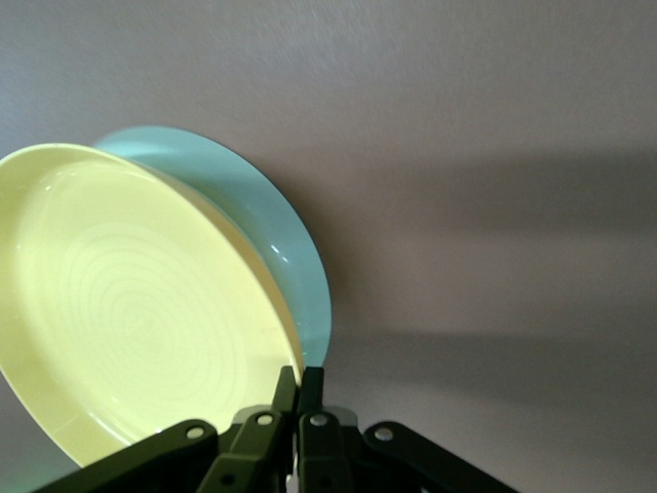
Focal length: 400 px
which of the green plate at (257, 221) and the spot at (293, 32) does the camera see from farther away Probably the green plate at (257, 221).
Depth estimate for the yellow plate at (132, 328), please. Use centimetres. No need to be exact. The yellow plate at (132, 328) sits about 19 centimetres away.
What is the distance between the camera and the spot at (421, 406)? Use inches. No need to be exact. 8 inches or so.
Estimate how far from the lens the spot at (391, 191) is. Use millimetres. Depth: 170 millimetres.
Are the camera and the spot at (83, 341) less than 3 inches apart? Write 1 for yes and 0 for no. 0
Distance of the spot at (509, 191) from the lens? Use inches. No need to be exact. It's about 6 inches away.
